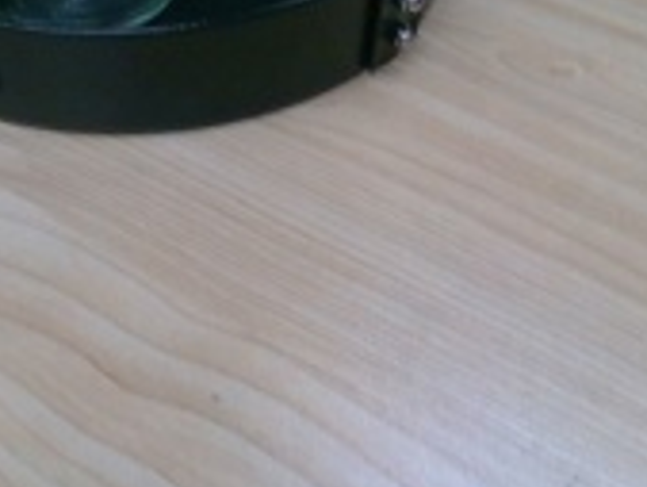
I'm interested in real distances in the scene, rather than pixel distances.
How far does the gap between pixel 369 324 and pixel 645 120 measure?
0.433ft

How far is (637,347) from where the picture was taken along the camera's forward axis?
23.5 cm

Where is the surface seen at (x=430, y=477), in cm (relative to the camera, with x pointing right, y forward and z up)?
(2.6, 20.6, -5.7)

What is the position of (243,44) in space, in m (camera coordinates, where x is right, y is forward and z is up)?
(-0.025, 0.259, 0.062)

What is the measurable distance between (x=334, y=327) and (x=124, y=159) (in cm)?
9.2

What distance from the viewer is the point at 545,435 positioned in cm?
21.6

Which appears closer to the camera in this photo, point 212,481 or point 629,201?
point 212,481

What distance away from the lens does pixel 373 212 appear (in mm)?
261

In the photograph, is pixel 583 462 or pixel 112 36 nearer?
pixel 583 462

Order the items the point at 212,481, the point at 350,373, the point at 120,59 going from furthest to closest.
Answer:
the point at 120,59, the point at 350,373, the point at 212,481

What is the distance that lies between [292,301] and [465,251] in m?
0.055

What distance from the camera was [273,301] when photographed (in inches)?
9.34

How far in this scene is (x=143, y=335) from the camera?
22.7 cm

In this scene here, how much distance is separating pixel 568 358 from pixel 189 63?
141 mm

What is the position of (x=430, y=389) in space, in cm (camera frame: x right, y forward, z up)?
(2.8, 22.3, -3.8)

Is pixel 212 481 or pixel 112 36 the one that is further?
pixel 112 36

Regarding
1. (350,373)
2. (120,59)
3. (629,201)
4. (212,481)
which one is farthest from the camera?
(629,201)

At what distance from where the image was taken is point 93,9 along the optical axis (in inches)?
11.50

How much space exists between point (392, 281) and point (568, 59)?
0.128 metres

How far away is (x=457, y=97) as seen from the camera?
297mm

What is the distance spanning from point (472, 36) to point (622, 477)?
0.177m

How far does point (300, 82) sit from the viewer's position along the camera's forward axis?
28.3 cm

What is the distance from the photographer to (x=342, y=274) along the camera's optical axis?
0.245 metres
